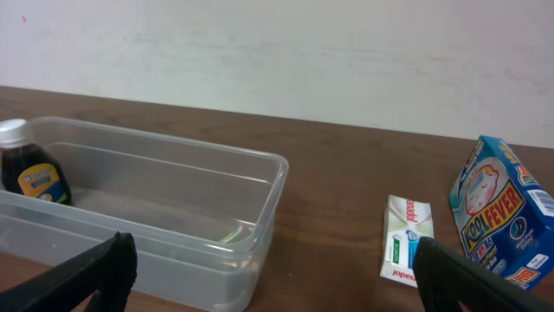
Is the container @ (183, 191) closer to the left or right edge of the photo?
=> Left
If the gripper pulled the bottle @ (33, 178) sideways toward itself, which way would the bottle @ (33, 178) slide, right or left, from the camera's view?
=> Right
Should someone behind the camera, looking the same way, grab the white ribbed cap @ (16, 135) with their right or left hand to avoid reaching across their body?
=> Left
